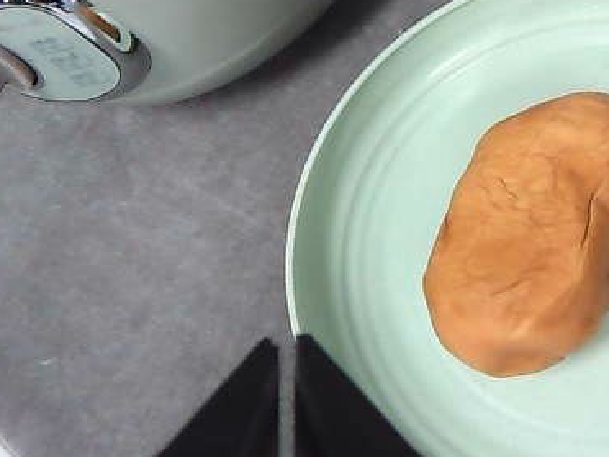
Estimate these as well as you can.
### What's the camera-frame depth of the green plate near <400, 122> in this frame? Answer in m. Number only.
0.291

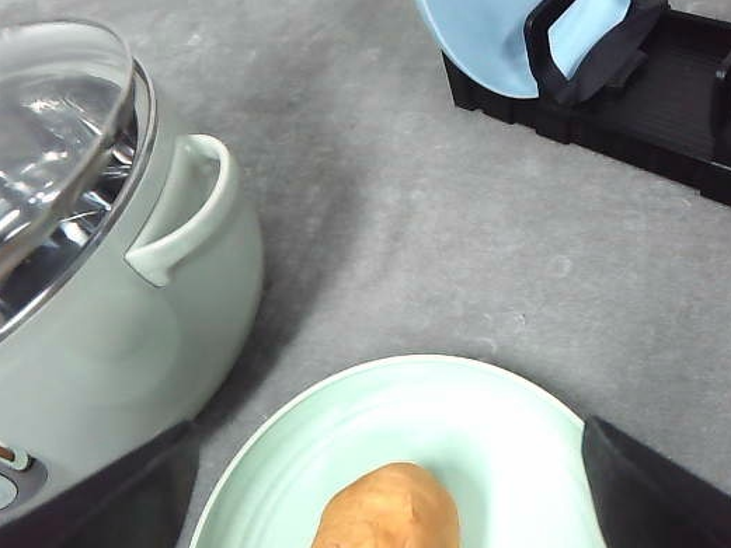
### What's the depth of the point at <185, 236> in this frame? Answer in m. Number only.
0.272

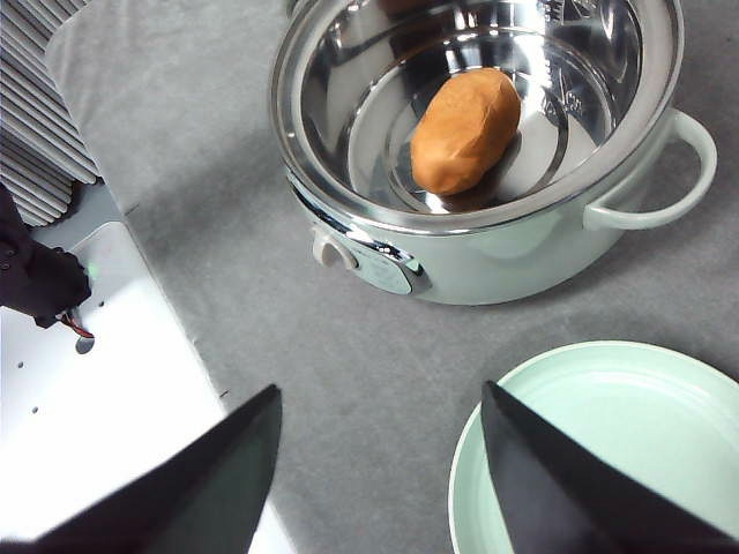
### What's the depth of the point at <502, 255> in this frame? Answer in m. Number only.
0.289

